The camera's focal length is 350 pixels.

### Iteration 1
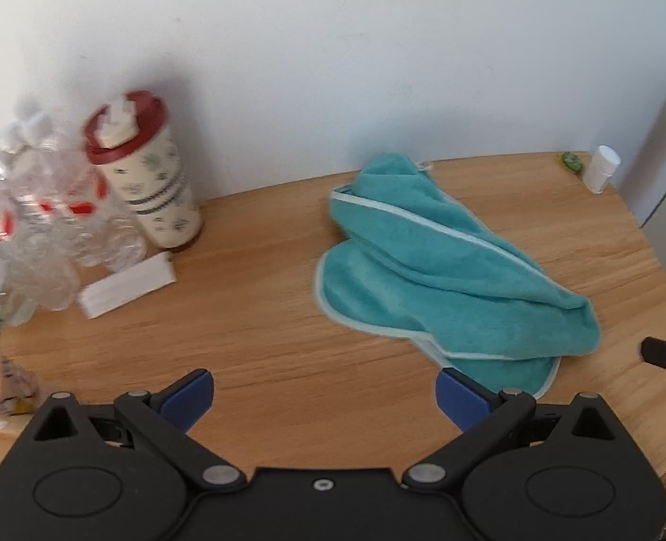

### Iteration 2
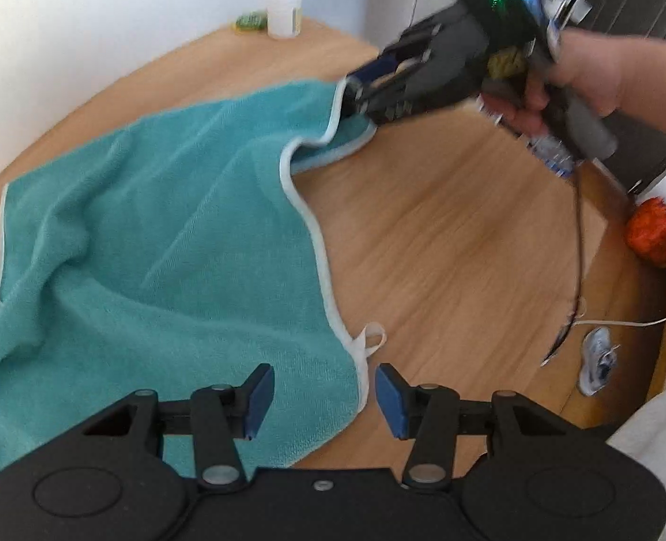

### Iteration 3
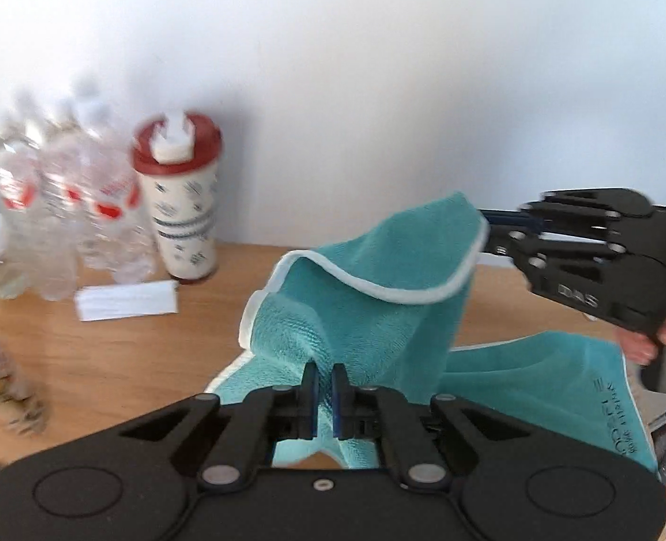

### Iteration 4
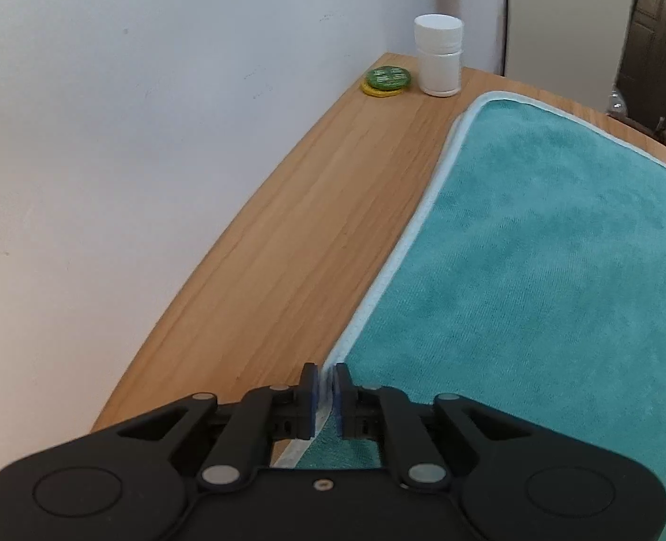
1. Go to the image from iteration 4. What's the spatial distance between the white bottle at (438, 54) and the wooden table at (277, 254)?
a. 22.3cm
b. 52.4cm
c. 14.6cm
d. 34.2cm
a
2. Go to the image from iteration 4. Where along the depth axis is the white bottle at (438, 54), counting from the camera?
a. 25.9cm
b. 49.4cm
a
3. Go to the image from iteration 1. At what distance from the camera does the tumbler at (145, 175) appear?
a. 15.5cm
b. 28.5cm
b
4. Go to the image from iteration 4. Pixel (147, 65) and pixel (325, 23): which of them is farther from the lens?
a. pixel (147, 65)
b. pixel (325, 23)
b
